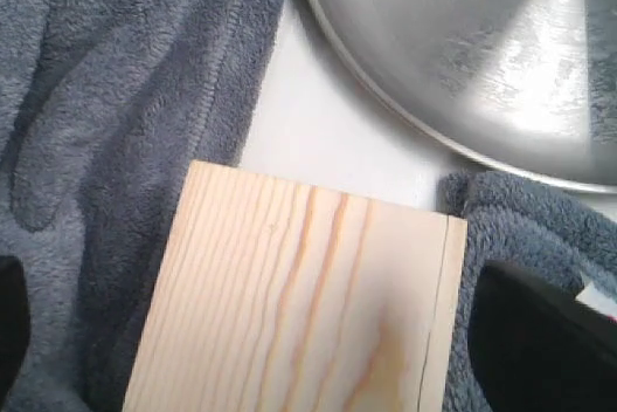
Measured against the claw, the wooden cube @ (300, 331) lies right.
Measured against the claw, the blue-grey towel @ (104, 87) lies left.
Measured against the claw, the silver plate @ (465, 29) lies right.
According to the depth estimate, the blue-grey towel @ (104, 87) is two hundred thirty-two millimetres from the camera.
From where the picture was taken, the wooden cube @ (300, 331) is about one hundred fifty-three millimetres away.
